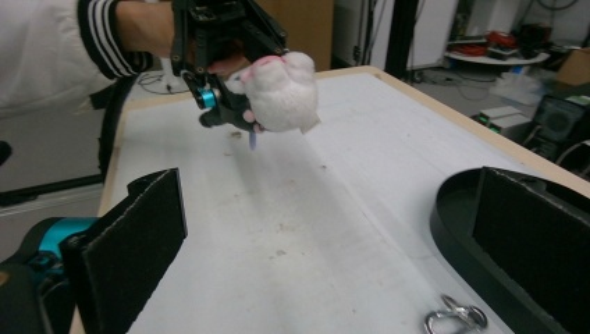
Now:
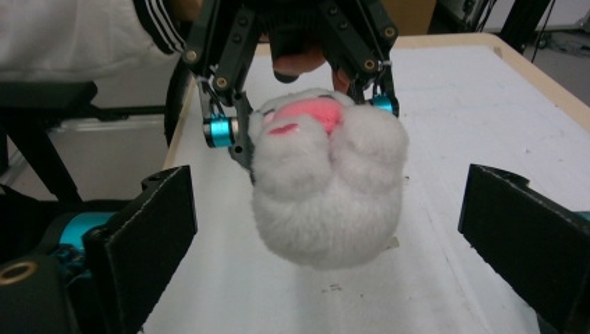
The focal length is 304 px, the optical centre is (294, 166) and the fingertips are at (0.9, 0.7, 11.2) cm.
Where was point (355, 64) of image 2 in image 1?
[269, 52]
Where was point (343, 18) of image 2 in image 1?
[256, 29]
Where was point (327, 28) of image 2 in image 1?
[248, 36]
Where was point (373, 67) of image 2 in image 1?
[280, 52]
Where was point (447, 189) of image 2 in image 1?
[356, 170]
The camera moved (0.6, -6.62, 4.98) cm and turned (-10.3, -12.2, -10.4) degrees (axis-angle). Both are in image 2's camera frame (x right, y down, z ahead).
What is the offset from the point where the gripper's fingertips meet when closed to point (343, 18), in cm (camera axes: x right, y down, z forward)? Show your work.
Match in image 1: (256, 29)
Lens distortion: small
Corrected for the turn = (256, 29) rotated by (10.3, 12.2, 10.4) degrees = (354, -43)
Parallax in y = -43 − 18 = -61 px
Pixels from centre = -43 − 166 = -209 px
Depth = (focal length × move down − pixels from centre × move ahead) / parallax = (304 × (-6.62) − (-209) × 4.98) / (-61) = (-2012.48 − (-1040.82)) / (-61) = -971.66 / (-61) = 15.9 cm
Right of the camera = (x − centre x) × depth / focal length = (343 − 294) × 15.9 / 304 = 2.6 cm
Down from the camera = (y − centre y) × depth / focal length = (18 − 166) × 15.9 / 304 = -7.7 cm
Offset = (right, down, depth) − fingertips = (2.6, -7.7, 15.9) − (0.9, 0.7, 11.2) = (1.7, -8.4, 4.7) cm
Between the fingers? no
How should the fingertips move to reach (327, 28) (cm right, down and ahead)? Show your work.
Match in image 1: (248, 36)
Lens distortion: small
Corrected for the turn = (248, 36) rotated by (10.3, 12.2, 10.4) degrees = (344, -35)
Parallax in y = -35 − 28 = -63 px
Pixels from centre = -35 − 166 = -201 px
Depth = (focal length × move down − pixels from centre × move ahead) / parallax = (304 × (-6.62) − (-201) × 4.98) / (-63) = (-2012.48 − (-1000.98)) / (-63) = -1011.5 / (-63) = 16.1 cm
Right of the camera = (x − centre x) × depth / focal length = (327 − 294) × 16.1 / 304 = 1.7 cm
Down from the camera = (y − centre y) × depth / focal length = (28 − 166) × 16.1 / 304 = -7.3 cm
Offset = (right, down, depth) − fingertips = (1.7, -7.3, 16.1) − (0.9, 0.7, 11.2) = (0.8, -8.0, 4.9) cm
Between the fingers? no
